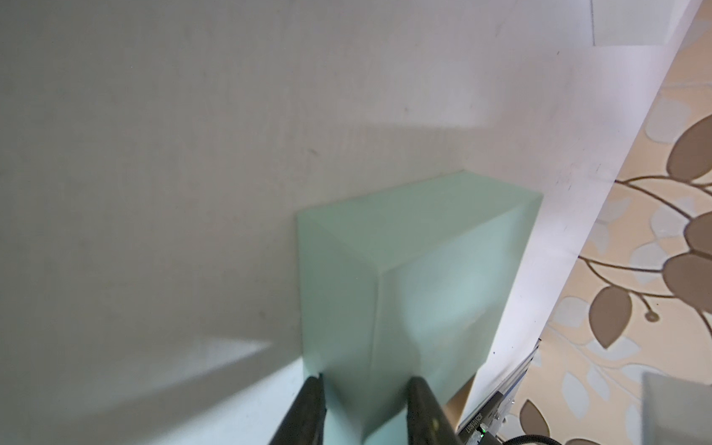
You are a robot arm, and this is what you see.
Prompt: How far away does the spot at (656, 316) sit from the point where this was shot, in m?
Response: 0.455 m

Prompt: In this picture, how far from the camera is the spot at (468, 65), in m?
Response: 0.103 m

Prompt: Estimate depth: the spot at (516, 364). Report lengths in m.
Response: 0.459 m

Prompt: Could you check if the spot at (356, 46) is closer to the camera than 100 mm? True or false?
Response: true

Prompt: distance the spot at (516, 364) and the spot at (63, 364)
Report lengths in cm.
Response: 55.5 cm

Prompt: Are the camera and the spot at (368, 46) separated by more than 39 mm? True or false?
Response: true

